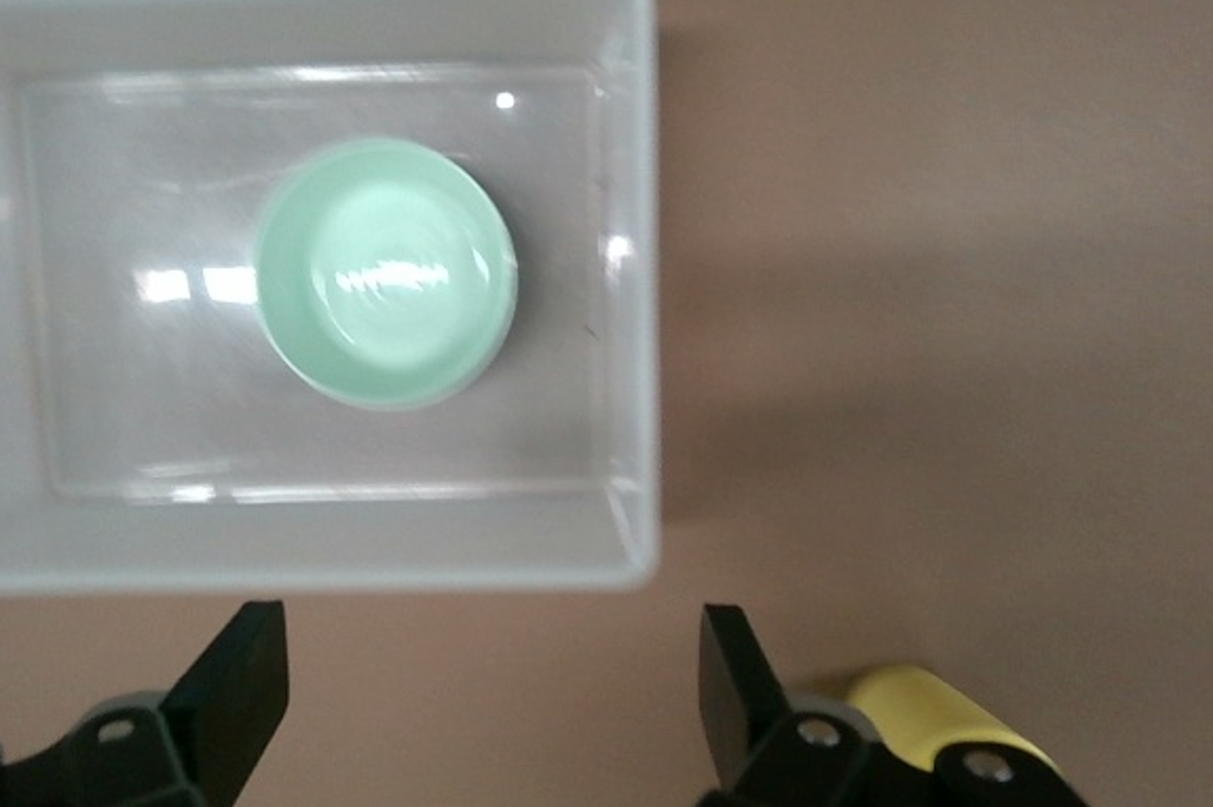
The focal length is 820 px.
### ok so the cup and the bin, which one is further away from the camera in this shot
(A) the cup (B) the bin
A

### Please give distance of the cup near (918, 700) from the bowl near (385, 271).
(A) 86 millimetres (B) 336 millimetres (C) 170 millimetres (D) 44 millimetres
B

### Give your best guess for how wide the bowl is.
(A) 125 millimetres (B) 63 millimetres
A

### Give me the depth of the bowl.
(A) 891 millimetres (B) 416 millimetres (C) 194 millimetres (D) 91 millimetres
B

